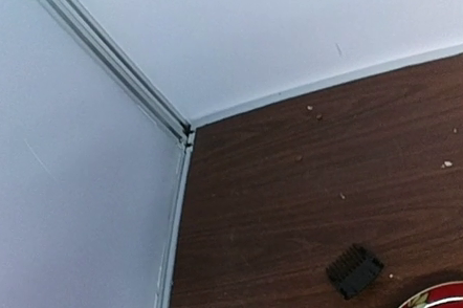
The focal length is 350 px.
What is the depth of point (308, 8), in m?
0.437
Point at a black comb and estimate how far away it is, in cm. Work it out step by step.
Position in the image: (356, 267)
Endpoints: (335, 286), (373, 254)
Span in the image = √((373 - 335)² + (286 - 254)²) = 50 px
True span ≈ 5.0 cm
Distance = focal length × true span / span in the image = 350 × 5.0 / 50 = 35.0 cm
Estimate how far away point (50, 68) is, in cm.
37.3
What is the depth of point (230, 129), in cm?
54.4
